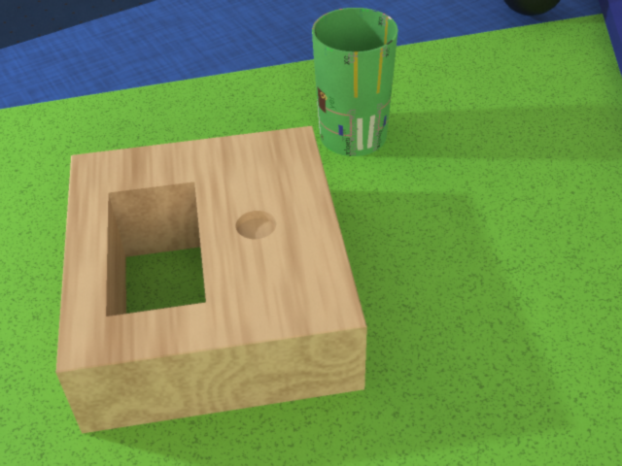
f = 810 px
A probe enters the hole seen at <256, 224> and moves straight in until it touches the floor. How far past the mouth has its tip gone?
About 0.005 metres.
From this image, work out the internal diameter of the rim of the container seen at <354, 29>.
About 0.040 metres.
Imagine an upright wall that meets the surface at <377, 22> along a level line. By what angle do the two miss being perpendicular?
About 88°.
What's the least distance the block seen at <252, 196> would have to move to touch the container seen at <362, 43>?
About 0.029 metres.
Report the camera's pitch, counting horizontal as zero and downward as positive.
About 45°.
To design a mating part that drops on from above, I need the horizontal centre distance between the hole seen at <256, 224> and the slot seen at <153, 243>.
About 0.043 metres.
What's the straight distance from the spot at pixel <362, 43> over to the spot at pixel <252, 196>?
About 0.125 metres.
